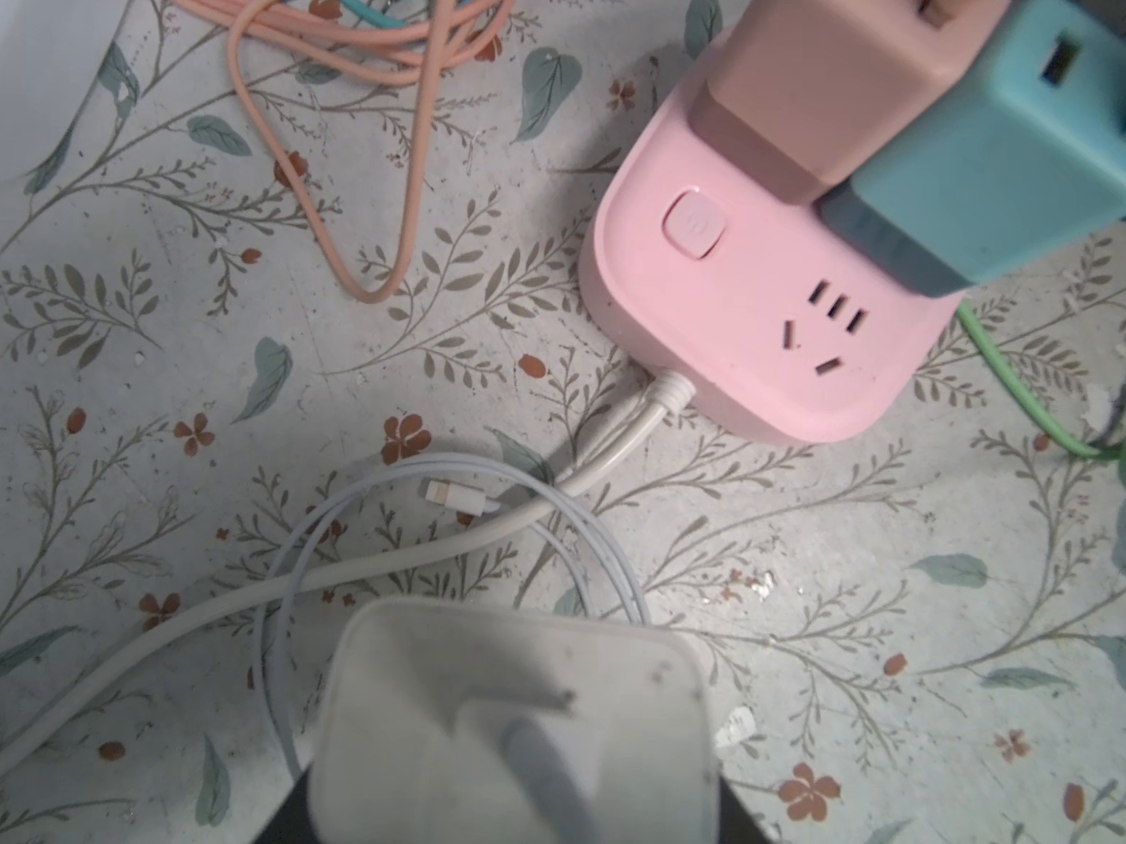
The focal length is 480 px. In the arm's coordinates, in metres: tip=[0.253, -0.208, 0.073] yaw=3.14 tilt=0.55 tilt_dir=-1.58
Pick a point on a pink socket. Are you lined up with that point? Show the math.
Pink socket: at (747, 318)
Spot straight below the gripper: (500, 612)
Gap right in the image ≈ 0.068 m
Gap up in the image ≈ 0.082 m
Image right, in the arm's axes = (cos(yaw), sin(yaw)) = (cos(3.14), sin(3.14)) = (-1.000, 0.002)
Image up, in the arm's axes = (-sin(yaw), cos(yaw)) = (-0.002, -1.000)
Move = gap right × image right + gap up × image up = 0.068 × (-1.000, 0.002) + 0.082 × (-0.002, -1.000) = (-0.068, -0.082) m
Target = tip + move = (0.253, -0.208) + (-0.068, -0.082) = (0.185, -0.290) m
Distance to move = √((-0.068)² + (-0.082)²) = 0.107 m
Lined up (within 0.02 m)? 0.107 ≥ 0.02, so no
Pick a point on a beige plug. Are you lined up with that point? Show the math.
Beige plug: at (814, 96)
Spot straight below the gripper: (500, 612)
Gap right in the image ≈ 0.069 m
Gap up in the image ≈ 0.118 m
Image right, in the arm's axes = (cos(yaw), sin(yaw)) = (cos(3.14), sin(3.14)) = (-1.000, 0.002)
Image up, in the arm's axes = (-sin(yaw), cos(yaw)) = (-0.002, -1.000)
Move = gap right × image right + gap up × image up = 0.069 × (-1.000, 0.002) + 0.118 × (-0.002, -1.000) = (-0.069, -0.118) m
Target = tip + move = (0.253, -0.208) + (-0.069, -0.118) = (0.184, -0.326) m
Distance to move = √((-0.069)² + (-0.118)²) = 0.137 m
Lined up (within 0.02 m)? 0.137 ≥ 0.02, so no
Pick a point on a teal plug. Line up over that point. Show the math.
Teal plug: at (1007, 155)
Spot straight below the gripper: (500, 612)
Gap right in the image ≈ 0.099 m
Gap up in the image ≈ 0.100 m
Image right, in the arm's axes = (cos(yaw), sin(yaw)) = (cos(3.14), sin(3.14)) = (-1.000, 0.002)
Image up, in the arm's axes = (-sin(yaw), cos(yaw)) = (-0.002, -1.000)
Move = gap right × image right + gap up × image up = 0.099 × (-1.000, 0.002) + 0.100 × (-0.002, -1.000) = (-0.099, -0.100) m
Target = tip + move = (0.253, -0.208) + (-0.099, -0.100) = (0.154, -0.308) m
Distance to move = √((-0.099)² + (-0.100)²) = 0.141 m
Lined up already (within 0.02 m)? 0.141 ≥ 0.02, so no
